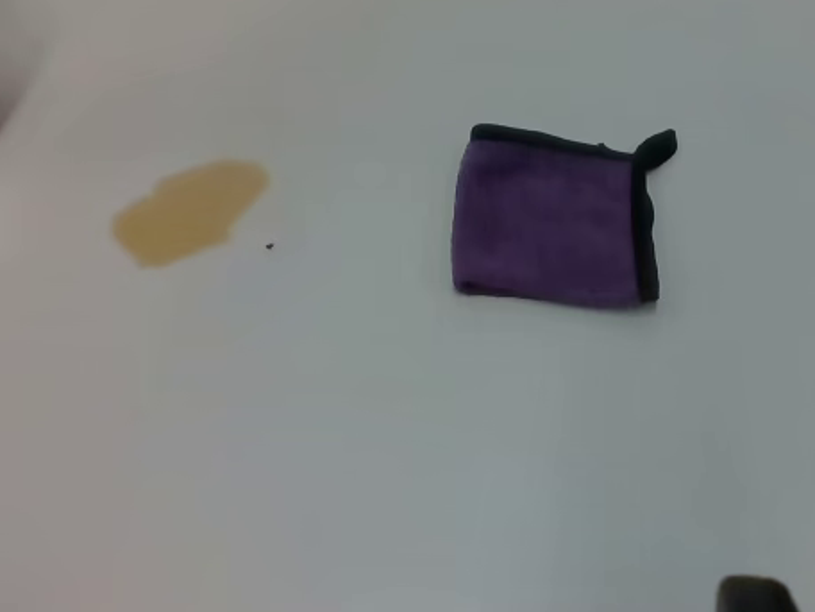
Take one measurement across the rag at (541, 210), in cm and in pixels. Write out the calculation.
Actual size ~ 11.2 cm
Edge pixels: (454, 203), (653, 221)
Size in the image = sqrt((653 - 454)**2 + (221 - 203)**2) = 200 px
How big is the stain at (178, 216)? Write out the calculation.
Actual size ~ 8.7 cm
Edge pixels: (118, 241), (269, 179)
Size in the image = sqrt((269 - 118)**2 + (241 - 179)**2) = 163 px
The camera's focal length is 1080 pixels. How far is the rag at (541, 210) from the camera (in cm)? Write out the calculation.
Depth = focal length * actual size / size in the image = 1080 * 11.2 / 200 = 60.5 cm
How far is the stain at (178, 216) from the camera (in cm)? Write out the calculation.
Depth = focal length * actual size / size in the image = 1080 * 8.7 / 163 = 57.6 cm
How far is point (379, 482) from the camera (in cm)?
52.2
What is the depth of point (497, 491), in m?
0.524
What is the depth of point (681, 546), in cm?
51.6
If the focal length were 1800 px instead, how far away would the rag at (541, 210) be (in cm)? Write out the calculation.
Depth = focal length * actual size / size in the image = 1800 * 11.2 / 200 = 100.8 cm
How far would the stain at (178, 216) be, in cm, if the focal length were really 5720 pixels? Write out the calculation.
Depth = focal length * actual size / size in the image = 5720 * 8.7 / 163 = 305.3 cm
